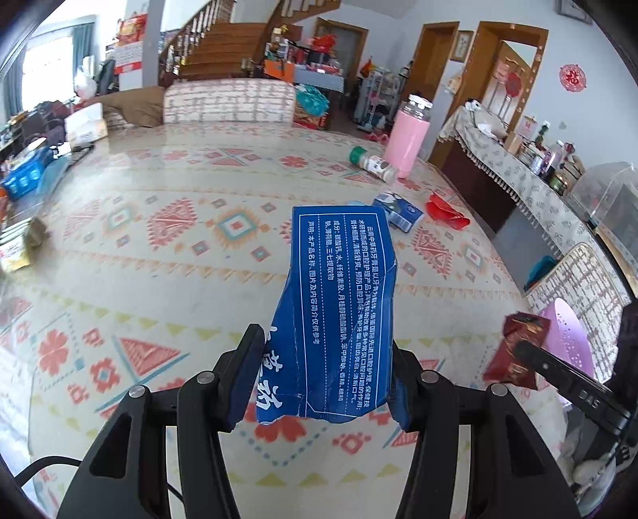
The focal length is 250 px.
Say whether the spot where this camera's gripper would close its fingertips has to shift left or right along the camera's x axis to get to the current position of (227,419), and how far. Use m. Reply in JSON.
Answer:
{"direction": "left", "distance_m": 0.026}

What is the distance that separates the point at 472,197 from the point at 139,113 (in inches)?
69.05

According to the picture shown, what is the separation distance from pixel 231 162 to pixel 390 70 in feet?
13.204

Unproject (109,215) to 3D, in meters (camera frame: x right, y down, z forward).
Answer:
(-0.312, -0.075, 0.262)

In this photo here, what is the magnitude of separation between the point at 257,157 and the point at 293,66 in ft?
8.427

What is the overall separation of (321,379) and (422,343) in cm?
18.4

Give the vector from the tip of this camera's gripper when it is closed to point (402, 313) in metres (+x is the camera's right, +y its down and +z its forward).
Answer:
(0.092, 0.018, 0.122)

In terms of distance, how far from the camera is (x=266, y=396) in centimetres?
9.1

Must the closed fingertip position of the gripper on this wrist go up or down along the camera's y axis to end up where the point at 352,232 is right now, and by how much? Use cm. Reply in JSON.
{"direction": "up", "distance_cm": 5.0}

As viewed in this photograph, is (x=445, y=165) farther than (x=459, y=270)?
Yes

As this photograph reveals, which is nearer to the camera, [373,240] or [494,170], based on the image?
[373,240]

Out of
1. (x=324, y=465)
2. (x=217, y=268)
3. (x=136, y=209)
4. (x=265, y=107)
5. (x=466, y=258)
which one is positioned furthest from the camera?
(x=265, y=107)

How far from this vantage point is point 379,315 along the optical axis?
0.296ft

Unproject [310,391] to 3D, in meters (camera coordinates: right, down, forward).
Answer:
(-0.003, 0.049, 0.087)

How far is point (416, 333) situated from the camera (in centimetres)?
23.9

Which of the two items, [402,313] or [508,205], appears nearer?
[402,313]

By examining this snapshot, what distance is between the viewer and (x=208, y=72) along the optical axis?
2.410m

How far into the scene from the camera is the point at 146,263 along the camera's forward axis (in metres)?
0.228

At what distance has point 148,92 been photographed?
48.7 centimetres

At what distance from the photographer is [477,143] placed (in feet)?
3.756

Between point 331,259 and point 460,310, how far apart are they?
0.249m

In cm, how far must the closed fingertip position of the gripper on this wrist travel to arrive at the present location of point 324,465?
11.7

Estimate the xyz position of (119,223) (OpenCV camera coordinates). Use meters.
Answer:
(-0.277, -0.059, 0.256)

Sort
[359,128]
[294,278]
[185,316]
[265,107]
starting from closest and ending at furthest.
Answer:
1. [294,278]
2. [185,316]
3. [265,107]
4. [359,128]

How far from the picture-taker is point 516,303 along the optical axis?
0.306m

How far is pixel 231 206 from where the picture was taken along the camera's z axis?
0.319 metres

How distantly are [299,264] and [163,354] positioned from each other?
0.531 ft
